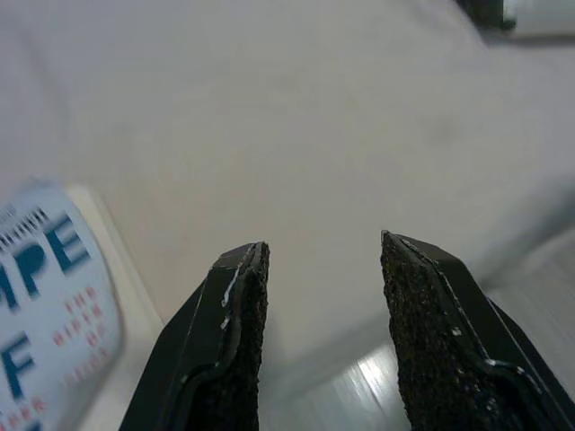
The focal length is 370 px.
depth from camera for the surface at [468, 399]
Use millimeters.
60 mm
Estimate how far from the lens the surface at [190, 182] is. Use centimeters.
31.4 cm
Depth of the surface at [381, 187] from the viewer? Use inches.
12.4 in
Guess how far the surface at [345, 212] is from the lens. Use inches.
12.1 in
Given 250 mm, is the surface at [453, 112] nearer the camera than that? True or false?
false
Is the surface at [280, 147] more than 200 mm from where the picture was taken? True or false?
true
